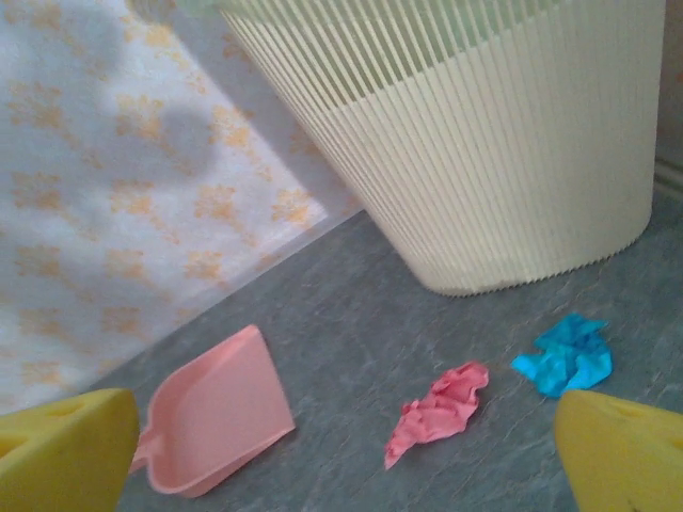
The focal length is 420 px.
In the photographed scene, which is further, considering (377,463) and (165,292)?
(165,292)

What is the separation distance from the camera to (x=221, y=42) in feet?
1.385

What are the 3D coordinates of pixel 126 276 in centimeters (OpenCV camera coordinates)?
(-28.3, 3.1, 53.4)

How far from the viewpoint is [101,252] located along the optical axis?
50.9 centimetres

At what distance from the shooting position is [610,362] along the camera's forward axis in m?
0.250

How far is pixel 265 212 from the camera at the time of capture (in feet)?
1.754

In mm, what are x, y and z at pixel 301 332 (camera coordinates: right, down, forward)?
(-45, 81, 425)

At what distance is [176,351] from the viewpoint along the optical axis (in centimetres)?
51.4

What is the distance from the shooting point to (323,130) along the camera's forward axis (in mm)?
260

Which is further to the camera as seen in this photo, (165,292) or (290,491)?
(165,292)

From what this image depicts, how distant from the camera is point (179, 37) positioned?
412mm

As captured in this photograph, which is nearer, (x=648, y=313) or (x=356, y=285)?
(x=648, y=313)

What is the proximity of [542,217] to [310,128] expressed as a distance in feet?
0.543

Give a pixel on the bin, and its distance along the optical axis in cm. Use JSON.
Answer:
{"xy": [479, 160], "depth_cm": 24.5}

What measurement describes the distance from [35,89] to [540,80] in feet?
1.486

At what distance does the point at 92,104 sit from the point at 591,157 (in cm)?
45.4

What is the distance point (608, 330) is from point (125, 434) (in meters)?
0.293

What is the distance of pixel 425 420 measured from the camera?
28.2cm
